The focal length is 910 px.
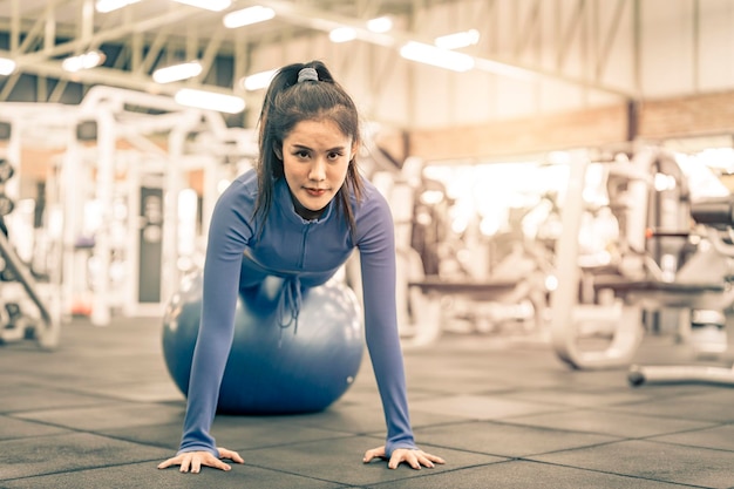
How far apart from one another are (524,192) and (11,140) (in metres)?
4.86

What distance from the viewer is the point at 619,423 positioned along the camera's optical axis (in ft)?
9.83

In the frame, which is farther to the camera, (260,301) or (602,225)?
(602,225)

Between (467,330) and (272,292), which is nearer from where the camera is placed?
(272,292)

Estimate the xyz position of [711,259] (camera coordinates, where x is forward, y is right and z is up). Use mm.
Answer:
(5078, 1916, -85)

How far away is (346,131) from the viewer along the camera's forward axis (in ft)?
6.79

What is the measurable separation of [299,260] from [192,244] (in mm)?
10420

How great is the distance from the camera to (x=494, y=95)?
45.0ft

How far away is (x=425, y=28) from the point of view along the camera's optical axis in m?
14.5

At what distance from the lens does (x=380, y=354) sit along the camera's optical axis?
7.25 feet

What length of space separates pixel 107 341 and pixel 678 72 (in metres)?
8.24

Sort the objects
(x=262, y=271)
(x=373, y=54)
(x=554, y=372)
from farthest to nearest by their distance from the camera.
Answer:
(x=373, y=54)
(x=554, y=372)
(x=262, y=271)

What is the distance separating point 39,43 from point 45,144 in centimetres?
585

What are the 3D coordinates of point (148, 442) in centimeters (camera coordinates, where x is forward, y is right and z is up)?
(249, -60, -54)

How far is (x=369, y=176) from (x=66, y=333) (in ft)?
9.14

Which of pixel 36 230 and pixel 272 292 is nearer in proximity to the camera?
pixel 272 292

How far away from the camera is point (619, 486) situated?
1.98 m

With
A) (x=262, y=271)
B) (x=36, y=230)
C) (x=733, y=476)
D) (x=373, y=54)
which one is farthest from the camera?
(x=373, y=54)

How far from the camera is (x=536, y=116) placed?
13250 mm

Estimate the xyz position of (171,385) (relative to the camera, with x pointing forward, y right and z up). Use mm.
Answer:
(3947, -845, -609)

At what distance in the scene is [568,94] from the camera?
42.8 ft

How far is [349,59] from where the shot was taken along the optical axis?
1562 centimetres

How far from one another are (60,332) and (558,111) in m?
8.08
